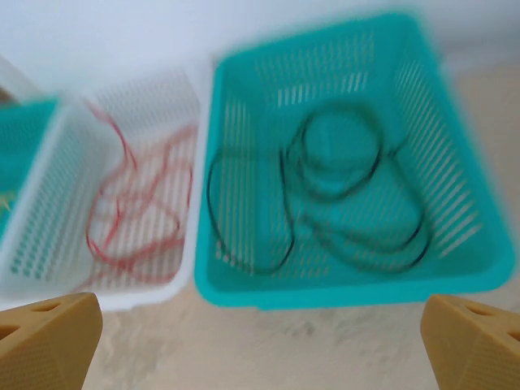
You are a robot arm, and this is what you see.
For someone behind the camera facing the same way, is the white basket @ (150, 107) on their right-hand side?
=> No.
If the robot kept only the right half of the image, would the part of the teal basket @ (347, 197) still be visible?
=> Yes.
